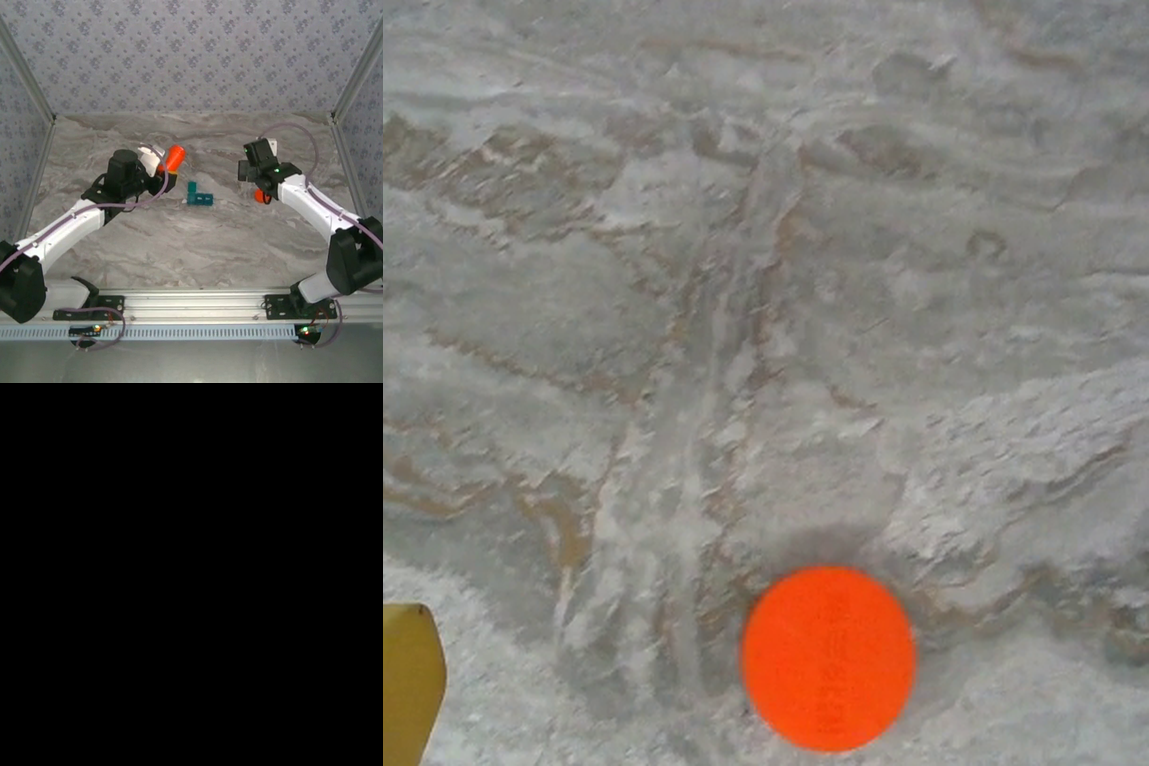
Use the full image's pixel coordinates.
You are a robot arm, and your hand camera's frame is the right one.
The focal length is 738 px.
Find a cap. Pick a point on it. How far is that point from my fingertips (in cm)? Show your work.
Where the fingertips would meet: pixel (802, 634), depth ≈ 9.3 cm
Cap: pixel (827, 656), depth ≈ 21.1 cm
Forward = object depth − fingertip depth = 21.1 − 9.3 = 11.8 cm
Right of the fingertips ≈ 0.9 cm
Down from the fingertips ≈ 5.1 cm
Straight-line distance = √(forward² + right² + down²) = √(11.8² + 0.9² + 5.1²) = 12.9 cm
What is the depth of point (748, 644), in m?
0.210
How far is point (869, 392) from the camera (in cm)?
25.4
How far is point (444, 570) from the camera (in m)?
0.224
